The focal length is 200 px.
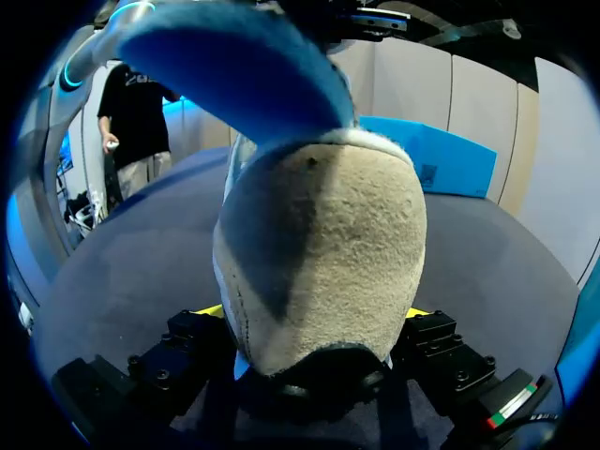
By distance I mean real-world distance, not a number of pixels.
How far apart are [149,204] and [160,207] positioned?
0.05 meters

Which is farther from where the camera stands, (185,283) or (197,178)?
(197,178)

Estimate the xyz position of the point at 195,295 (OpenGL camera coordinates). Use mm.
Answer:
(-97, -54, -136)

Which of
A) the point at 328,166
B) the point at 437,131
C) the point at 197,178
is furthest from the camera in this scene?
the point at 197,178

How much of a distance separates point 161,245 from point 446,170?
1.700ft

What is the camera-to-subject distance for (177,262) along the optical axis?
0.17m

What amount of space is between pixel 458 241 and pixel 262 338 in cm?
27.5

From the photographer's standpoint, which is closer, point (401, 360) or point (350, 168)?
point (350, 168)

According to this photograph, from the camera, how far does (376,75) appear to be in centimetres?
137.3

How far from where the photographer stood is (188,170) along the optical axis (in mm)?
462

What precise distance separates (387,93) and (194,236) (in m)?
1.99

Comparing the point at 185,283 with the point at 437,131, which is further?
the point at 437,131

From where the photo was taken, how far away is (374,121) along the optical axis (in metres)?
0.48

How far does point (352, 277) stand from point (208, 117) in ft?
6.91

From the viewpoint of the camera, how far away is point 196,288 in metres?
0.14

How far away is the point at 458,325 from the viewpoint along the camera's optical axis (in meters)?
0.12

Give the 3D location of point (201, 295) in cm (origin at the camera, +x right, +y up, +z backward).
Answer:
(-9.2, -5.3, -13.7)

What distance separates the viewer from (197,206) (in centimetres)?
27.0

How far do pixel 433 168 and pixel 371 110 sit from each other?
162.0 centimetres

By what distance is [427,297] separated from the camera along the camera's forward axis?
0.14 m

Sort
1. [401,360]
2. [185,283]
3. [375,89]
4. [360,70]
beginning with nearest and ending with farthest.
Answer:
[401,360] < [185,283] < [360,70] < [375,89]

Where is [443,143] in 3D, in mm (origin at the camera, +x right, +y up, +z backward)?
(265, 176, -308)

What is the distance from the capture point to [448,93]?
4.037ft
